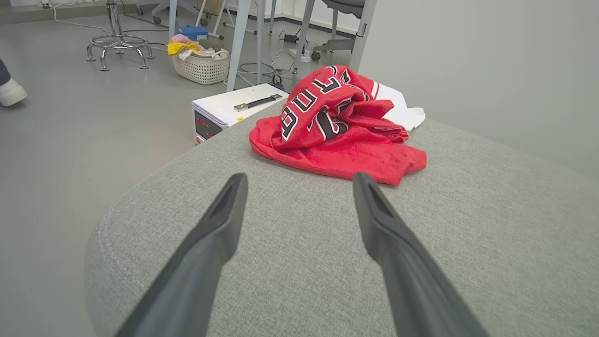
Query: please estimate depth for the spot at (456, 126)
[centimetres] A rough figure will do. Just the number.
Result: 71
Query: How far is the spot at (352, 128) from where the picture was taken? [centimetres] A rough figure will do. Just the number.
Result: 34
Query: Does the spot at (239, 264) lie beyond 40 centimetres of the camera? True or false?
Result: false
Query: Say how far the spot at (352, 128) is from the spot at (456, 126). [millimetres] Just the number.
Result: 512
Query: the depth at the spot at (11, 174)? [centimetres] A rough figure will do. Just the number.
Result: 71
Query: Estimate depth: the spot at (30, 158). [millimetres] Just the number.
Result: 773
